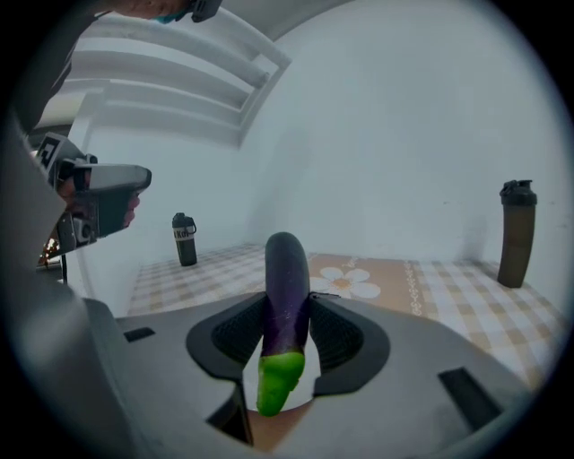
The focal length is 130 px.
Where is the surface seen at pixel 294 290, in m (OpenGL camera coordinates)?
(0.005, -0.051, -0.102)

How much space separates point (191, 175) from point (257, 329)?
2.811 ft

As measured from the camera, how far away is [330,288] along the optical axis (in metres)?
0.284

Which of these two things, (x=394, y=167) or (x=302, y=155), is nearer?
(x=394, y=167)

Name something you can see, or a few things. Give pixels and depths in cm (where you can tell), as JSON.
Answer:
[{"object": "dark purple eggplant", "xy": [287, 295], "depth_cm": 10.0}, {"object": "tall bottle", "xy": [514, 234]}]

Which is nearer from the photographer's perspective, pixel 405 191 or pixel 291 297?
pixel 291 297

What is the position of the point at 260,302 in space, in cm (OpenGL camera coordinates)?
(-2.1, -5.7, -9.5)

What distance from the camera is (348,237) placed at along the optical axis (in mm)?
472

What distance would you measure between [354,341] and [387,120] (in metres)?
0.587

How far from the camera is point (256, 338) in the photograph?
0.084 metres

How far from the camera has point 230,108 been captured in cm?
80.4

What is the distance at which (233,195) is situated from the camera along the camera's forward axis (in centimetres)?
85.1

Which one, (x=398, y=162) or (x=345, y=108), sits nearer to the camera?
(x=398, y=162)

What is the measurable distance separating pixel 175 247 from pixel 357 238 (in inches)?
33.28

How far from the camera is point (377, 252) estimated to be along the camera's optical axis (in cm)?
40.9

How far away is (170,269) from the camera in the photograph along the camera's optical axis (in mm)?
429

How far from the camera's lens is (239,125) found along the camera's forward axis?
865 millimetres

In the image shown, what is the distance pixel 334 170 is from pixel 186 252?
2.184 ft
